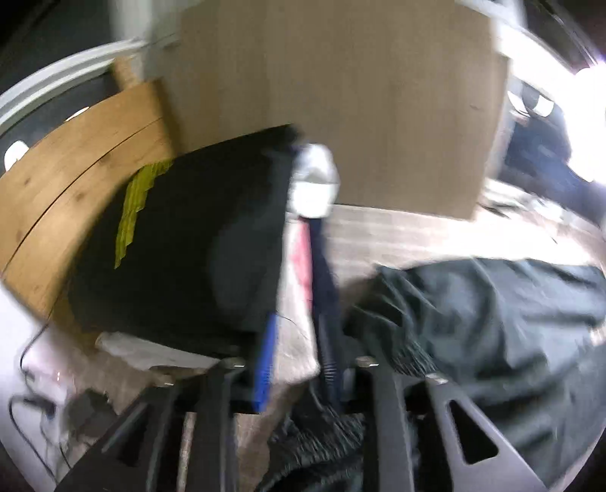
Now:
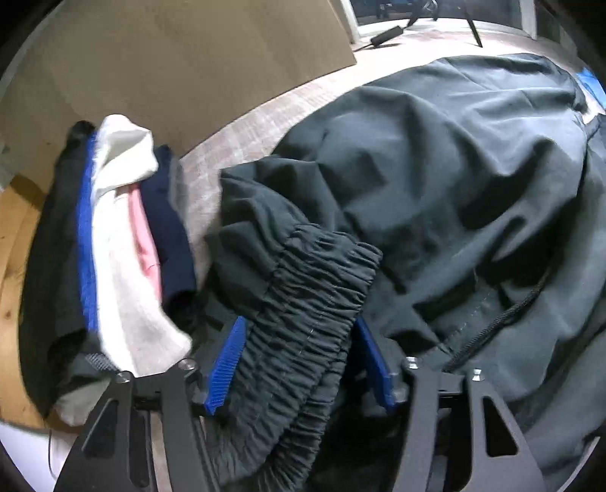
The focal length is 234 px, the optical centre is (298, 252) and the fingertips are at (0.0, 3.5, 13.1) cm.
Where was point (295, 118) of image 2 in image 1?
[421, 247]
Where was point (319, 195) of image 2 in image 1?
[425, 325]
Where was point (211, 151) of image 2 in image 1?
[353, 222]
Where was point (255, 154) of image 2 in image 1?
[388, 256]
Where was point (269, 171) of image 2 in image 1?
[408, 292]
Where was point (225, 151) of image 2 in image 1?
[366, 234]
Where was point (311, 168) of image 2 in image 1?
[428, 308]
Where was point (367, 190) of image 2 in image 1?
[447, 333]
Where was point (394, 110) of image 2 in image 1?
[481, 293]
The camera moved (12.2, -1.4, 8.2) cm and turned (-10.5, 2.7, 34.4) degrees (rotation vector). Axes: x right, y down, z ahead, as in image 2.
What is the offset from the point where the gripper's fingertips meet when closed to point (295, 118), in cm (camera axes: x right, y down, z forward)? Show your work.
Same point in image 1: (421, 247)
Lens distortion: too large to triangulate
Estimated depth ≈ 23.9 cm
Right of the camera ≈ -0.4 cm
Down from the camera ≈ -15.7 cm
Offset = (right, down, depth) - fingertips = (-0.4, -15.7, 23.9) - (0.0, 3.5, 13.1) = (-0.4, -19.2, 10.8) cm
Between the fingers? no
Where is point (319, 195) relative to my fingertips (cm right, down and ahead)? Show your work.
Same point in image 1: (425, 325)
Lens distortion: too large to triangulate
Estimated depth ≈ 13.6 cm
Right of the camera ≈ 1.2 cm
Down from the camera ≈ -3.5 cm
Offset = (right, down, depth) - fingertips = (1.2, -3.5, 13.6) - (0.0, 3.5, 13.1) = (1.2, -7.0, 0.5) cm
Between the fingers? no
